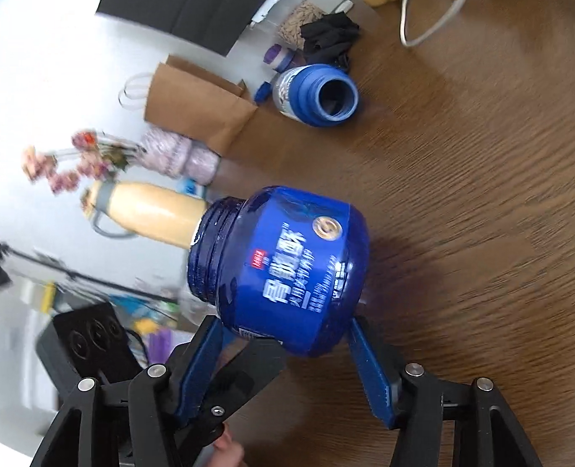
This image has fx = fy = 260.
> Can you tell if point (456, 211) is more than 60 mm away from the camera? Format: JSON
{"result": true}
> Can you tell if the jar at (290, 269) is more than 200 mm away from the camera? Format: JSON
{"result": false}
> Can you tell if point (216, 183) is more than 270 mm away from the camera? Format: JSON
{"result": true}
